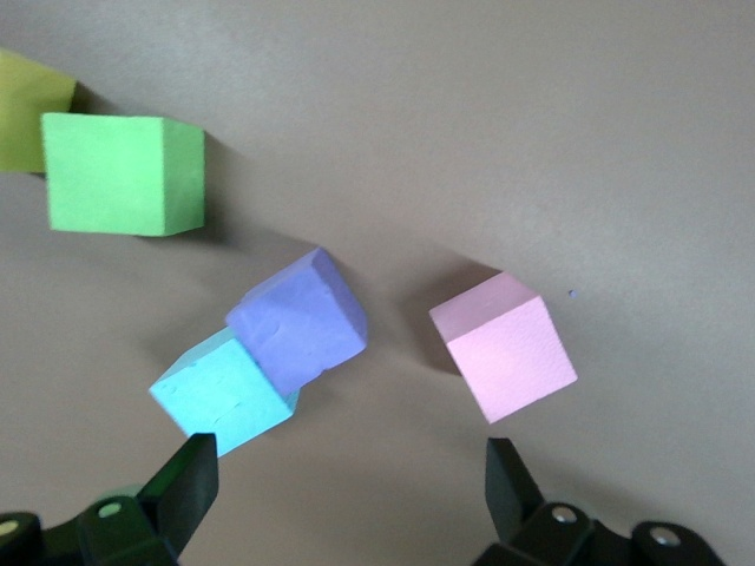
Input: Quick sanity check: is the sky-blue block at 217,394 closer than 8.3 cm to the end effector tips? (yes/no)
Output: no
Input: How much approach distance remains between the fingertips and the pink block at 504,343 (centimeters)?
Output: approx. 9.9 cm
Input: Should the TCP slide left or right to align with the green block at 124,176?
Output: left
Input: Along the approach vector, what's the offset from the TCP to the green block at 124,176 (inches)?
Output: approx. 3.1 in
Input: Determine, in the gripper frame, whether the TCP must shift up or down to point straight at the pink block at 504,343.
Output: up
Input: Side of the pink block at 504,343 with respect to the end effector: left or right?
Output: right
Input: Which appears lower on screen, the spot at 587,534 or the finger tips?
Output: the spot at 587,534
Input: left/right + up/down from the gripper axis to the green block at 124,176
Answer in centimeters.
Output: 12.2 cm to the left, 11.3 cm up
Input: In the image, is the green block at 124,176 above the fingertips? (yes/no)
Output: yes
